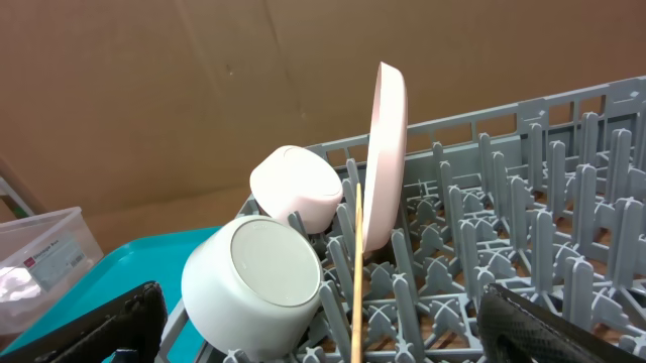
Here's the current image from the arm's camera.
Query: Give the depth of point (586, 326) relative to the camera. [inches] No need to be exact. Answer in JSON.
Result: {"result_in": 8}
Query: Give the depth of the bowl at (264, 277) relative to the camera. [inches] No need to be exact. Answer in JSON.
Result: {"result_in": 10}
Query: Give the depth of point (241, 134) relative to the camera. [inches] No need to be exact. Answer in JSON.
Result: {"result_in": 25}
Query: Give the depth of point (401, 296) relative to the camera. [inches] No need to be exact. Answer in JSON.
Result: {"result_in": 9}
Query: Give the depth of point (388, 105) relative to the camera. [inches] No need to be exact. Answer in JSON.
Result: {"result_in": 10}
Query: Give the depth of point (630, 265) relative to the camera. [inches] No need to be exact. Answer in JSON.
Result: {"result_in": 9}
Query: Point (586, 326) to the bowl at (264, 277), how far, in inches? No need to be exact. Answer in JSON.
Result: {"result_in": 8}
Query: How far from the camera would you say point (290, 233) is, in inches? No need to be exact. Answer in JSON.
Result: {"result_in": 12}
